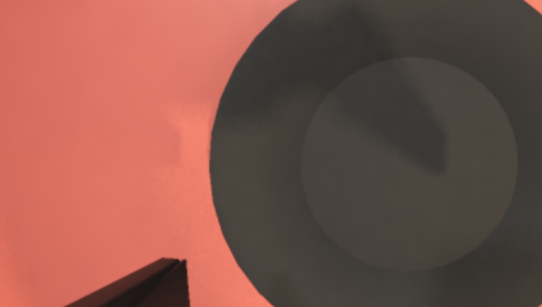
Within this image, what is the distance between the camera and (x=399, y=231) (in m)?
0.209

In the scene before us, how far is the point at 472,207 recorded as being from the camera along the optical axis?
20.3cm

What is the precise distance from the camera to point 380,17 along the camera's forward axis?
0.628 feet

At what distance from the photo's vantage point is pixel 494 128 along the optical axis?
0.197 meters

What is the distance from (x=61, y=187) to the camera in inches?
9.33

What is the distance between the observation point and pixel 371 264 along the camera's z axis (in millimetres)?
213

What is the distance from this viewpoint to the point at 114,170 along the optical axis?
0.231 meters

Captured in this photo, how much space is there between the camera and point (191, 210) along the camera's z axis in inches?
8.95
